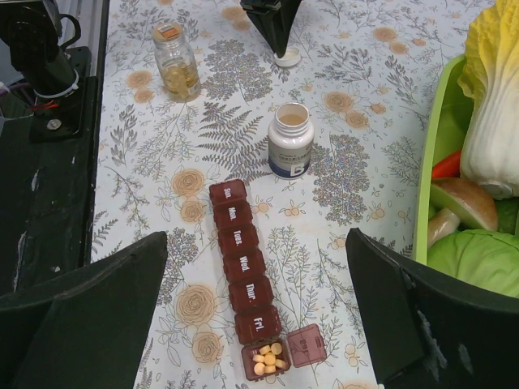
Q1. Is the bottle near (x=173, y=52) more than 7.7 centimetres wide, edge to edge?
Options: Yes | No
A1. No

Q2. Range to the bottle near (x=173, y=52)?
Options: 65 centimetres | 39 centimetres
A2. 39 centimetres

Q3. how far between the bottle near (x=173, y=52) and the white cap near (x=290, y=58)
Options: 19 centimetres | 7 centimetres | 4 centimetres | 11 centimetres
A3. 19 centimetres

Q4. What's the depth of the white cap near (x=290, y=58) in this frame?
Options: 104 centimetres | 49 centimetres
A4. 49 centimetres

